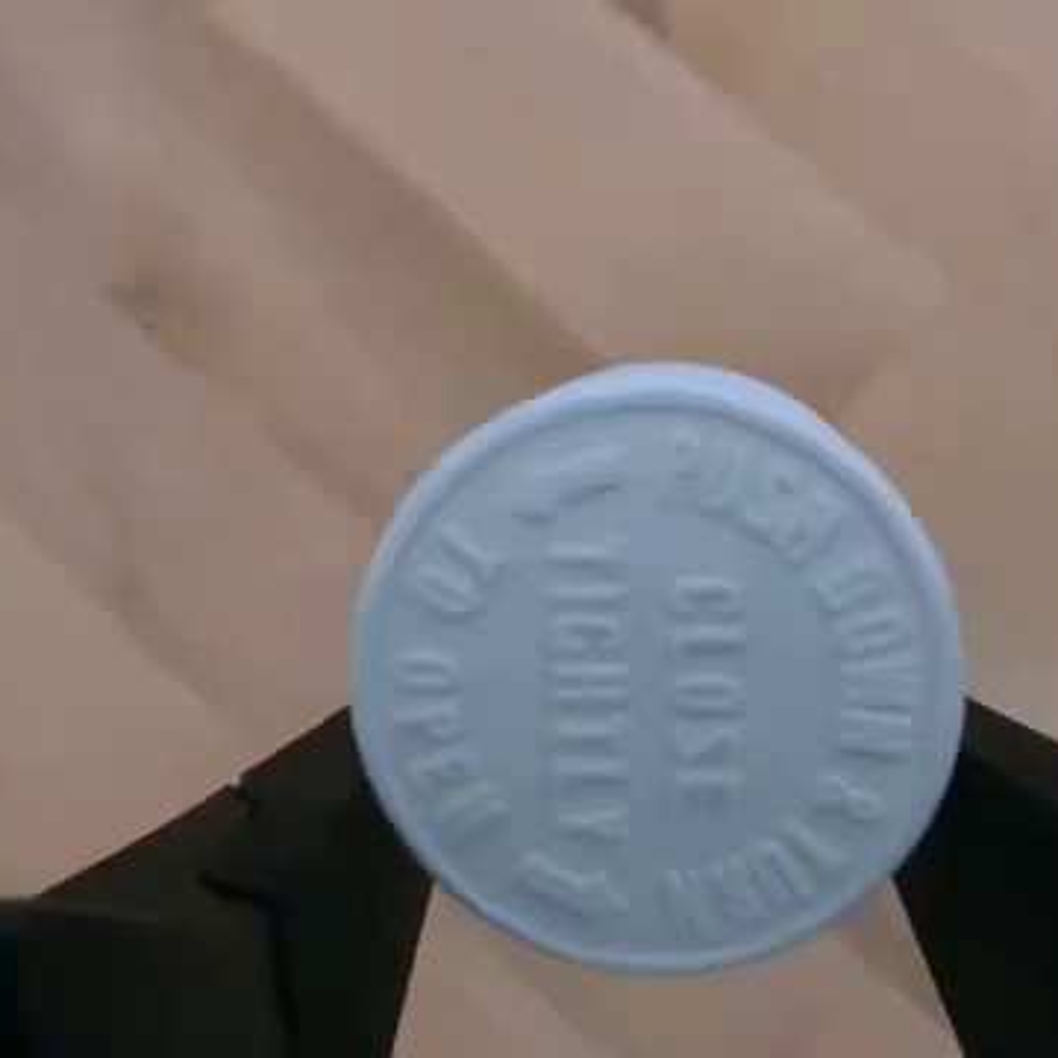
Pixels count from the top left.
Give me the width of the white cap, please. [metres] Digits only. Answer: 0.04
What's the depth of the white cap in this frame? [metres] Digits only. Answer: 0.07
